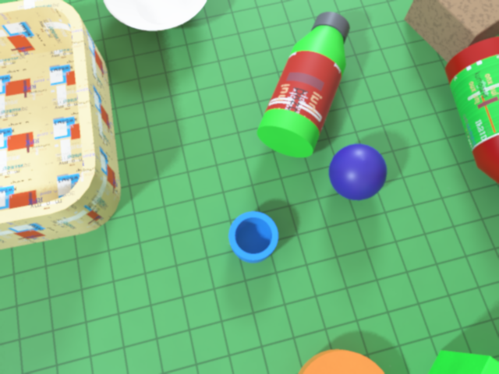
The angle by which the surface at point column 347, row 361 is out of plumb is 90°.
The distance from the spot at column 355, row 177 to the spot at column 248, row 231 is 9 cm.
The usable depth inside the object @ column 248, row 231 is 2 cm.
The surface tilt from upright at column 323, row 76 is 62°.
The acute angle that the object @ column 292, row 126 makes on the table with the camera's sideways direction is 68°.
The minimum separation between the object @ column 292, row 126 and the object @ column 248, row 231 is 6 cm.
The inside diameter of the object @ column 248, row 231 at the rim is 3 cm.
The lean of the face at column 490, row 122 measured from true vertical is 37°.
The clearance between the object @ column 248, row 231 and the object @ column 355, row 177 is 5 cm.
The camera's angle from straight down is 18°.
